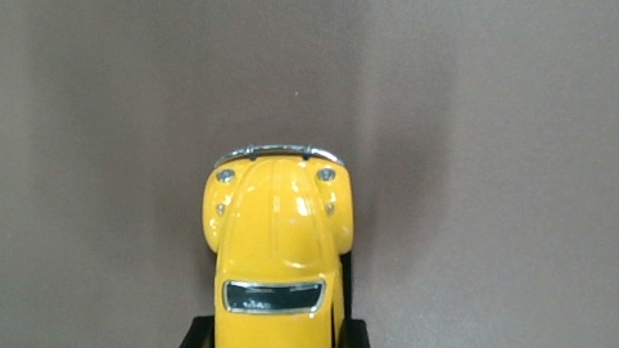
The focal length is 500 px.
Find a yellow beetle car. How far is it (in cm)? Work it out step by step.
Location: (276, 199)
Endpoints: (215, 307), (343, 307)
Size in pixels = 343 − 215 = 128 px
Real size ≈ 3.9 cm
Depth = focal length × real size / size in pixels = 500 × 3.9 / 128 = 15.2 cm
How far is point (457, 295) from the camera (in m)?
0.169
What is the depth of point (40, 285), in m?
0.175
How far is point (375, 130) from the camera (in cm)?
16.1
